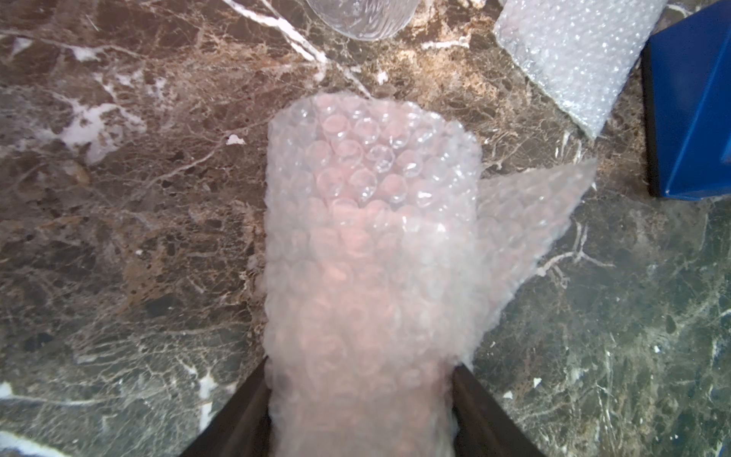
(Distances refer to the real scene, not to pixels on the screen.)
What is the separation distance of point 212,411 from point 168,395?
0.022 metres

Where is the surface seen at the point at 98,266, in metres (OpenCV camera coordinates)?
(-0.124, 0.020, 0.122)

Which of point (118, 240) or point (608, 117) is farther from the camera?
point (608, 117)

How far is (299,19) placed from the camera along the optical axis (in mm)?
157

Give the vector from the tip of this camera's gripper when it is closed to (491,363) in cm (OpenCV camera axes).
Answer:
(9.5, 4.5, 8.9)

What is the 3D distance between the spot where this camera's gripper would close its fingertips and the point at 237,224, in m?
0.094

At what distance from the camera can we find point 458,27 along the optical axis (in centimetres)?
19.2

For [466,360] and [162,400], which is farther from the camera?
[162,400]

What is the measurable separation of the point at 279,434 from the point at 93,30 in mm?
190

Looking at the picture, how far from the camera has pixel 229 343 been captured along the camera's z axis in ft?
0.445

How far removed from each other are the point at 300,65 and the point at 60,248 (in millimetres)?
148

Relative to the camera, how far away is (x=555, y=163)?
214 mm

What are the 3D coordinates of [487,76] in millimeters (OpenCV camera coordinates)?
(99, -105, 198)

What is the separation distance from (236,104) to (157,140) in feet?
0.143

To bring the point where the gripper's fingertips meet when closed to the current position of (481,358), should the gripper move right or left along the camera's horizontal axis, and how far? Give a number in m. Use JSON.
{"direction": "right", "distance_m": 0.086}

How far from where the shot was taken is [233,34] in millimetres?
146

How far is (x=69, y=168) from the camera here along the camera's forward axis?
0.121 meters

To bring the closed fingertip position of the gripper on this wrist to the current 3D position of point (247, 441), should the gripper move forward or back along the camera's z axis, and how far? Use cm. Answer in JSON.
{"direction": "back", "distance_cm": 2.8}

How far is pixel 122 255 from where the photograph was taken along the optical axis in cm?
12.5

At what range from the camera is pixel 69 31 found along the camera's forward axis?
0.405 feet

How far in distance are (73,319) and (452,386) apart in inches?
6.54

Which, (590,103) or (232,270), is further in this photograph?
(590,103)

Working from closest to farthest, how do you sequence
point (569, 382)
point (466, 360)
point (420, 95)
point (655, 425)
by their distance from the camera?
point (466, 360)
point (420, 95)
point (569, 382)
point (655, 425)

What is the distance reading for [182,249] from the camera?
13.2 cm

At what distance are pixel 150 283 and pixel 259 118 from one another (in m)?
0.098

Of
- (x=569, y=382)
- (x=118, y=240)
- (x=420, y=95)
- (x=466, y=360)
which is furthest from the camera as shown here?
(x=569, y=382)

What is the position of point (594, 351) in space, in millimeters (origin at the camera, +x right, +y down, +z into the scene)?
(199, 102, 215)
